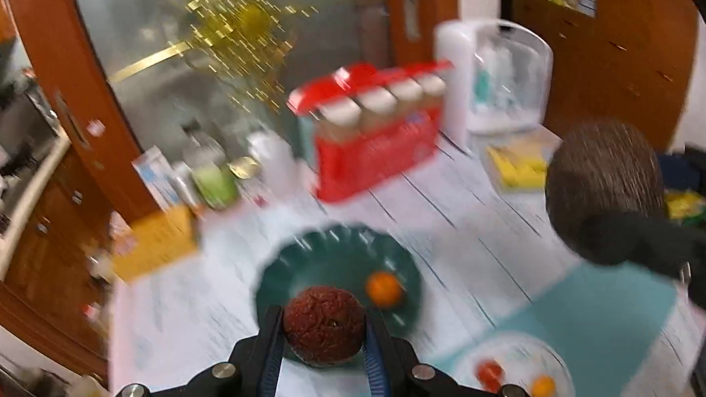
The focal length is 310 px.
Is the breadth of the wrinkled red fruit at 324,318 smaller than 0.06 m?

Yes.

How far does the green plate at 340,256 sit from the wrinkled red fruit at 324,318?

~0.379 m.

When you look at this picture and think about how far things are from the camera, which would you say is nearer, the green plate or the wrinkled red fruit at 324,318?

The wrinkled red fruit.

